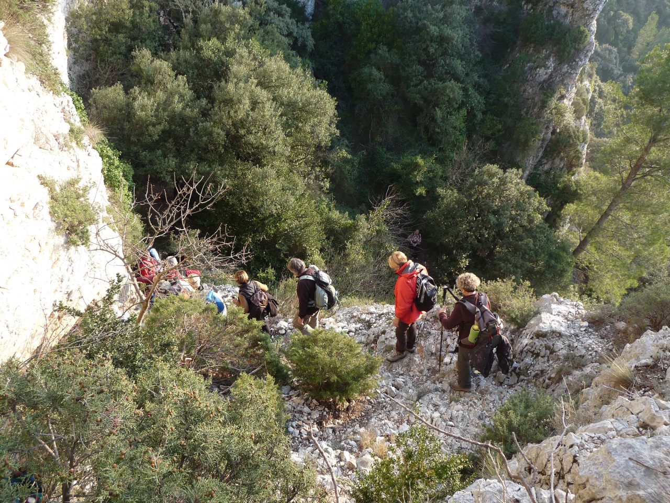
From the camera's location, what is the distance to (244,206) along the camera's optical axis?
10.4 m

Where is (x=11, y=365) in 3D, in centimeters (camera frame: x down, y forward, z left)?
(92, 322, 261)

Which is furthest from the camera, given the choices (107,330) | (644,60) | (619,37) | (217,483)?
(619,37)

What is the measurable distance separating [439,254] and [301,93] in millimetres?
7845

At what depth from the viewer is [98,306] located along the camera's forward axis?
4230mm

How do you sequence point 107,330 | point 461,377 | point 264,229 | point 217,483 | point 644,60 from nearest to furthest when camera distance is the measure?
point 217,483 < point 107,330 < point 461,377 < point 264,229 < point 644,60

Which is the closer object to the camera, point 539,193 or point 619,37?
point 539,193

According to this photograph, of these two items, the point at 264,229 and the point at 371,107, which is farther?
the point at 371,107

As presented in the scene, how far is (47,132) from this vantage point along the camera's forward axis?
6.11m

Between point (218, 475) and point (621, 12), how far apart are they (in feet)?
150

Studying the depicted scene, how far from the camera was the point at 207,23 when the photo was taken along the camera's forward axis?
41.2 ft

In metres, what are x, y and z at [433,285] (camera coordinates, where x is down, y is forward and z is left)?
(0.44, 5.24, -1.30)

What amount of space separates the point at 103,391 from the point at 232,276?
483 centimetres

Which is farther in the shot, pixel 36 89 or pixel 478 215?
pixel 478 215

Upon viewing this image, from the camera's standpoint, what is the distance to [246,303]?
5613 millimetres

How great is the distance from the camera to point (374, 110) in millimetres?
18203

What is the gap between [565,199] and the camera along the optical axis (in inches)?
712

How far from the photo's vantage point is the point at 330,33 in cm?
1845

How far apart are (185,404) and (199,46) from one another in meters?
11.9

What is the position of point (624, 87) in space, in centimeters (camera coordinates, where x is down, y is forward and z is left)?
(-1419, 3453, -2501)

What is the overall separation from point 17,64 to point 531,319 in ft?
27.6

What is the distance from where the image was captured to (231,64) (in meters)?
11.4

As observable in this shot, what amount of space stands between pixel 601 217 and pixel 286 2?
15375mm
